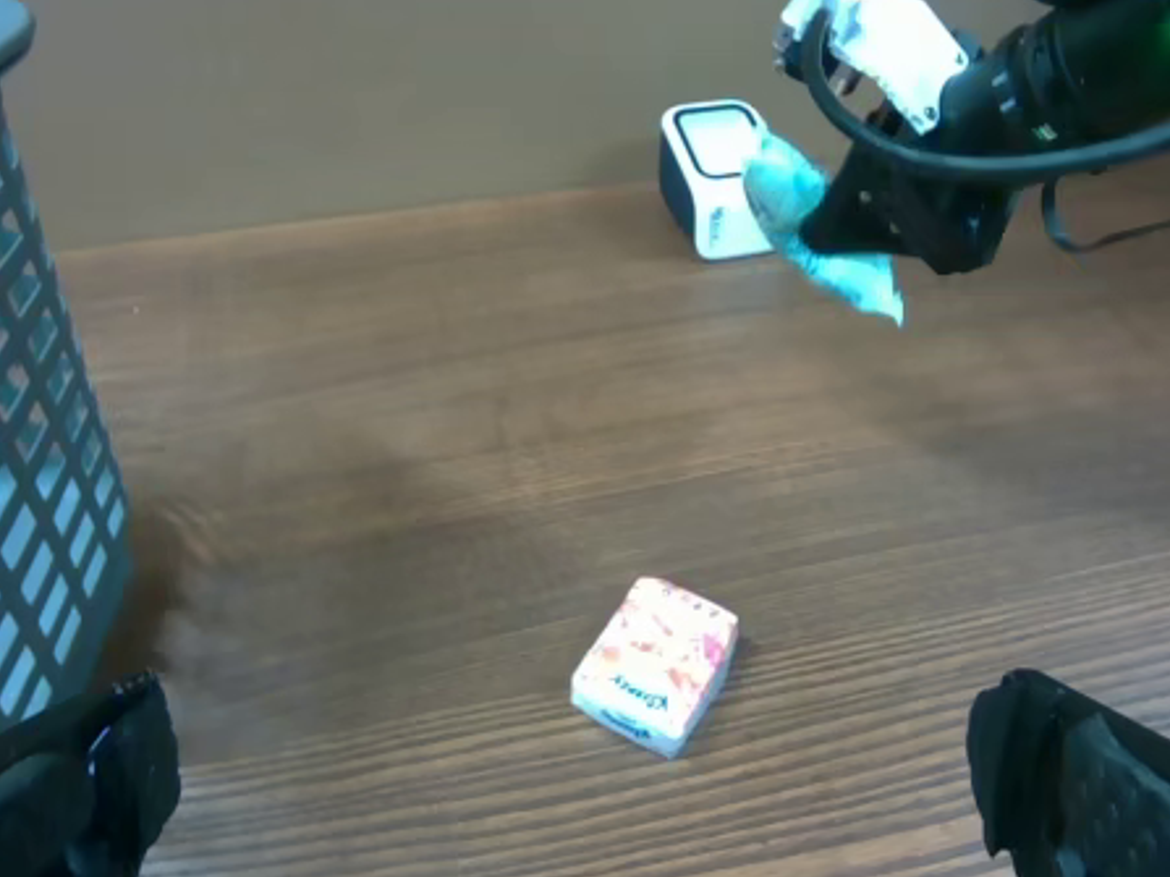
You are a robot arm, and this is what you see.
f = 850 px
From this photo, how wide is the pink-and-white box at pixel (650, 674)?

Somewhere near 6.0 cm.

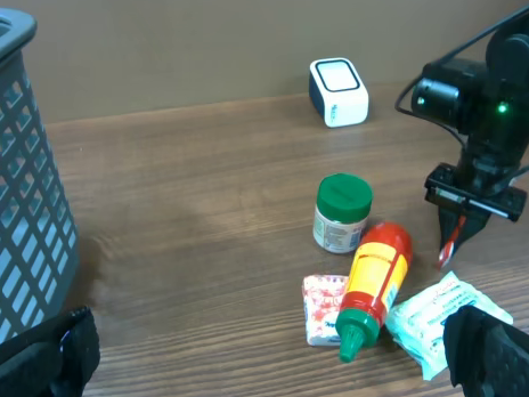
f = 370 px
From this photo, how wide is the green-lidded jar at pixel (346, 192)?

Somewhere near 6.1 cm.

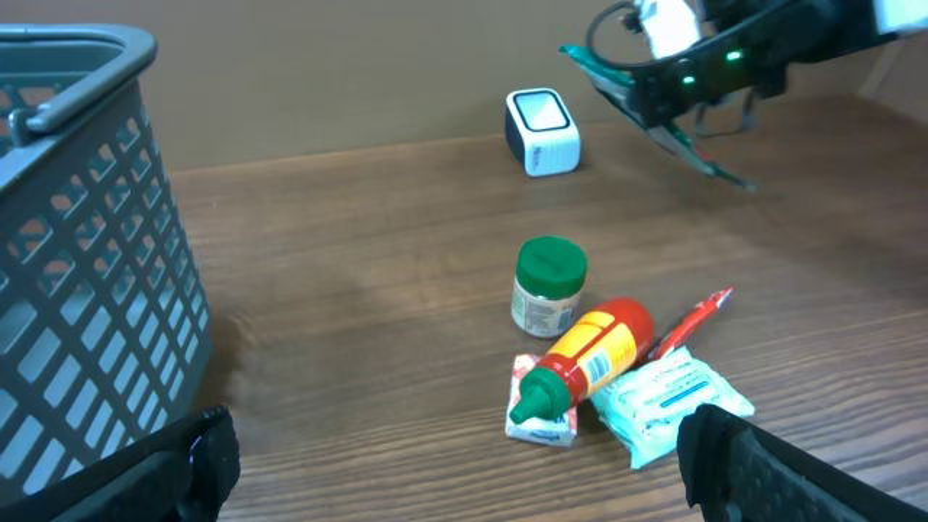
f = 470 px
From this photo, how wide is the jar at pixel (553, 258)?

Somewhere near 6.1 cm.

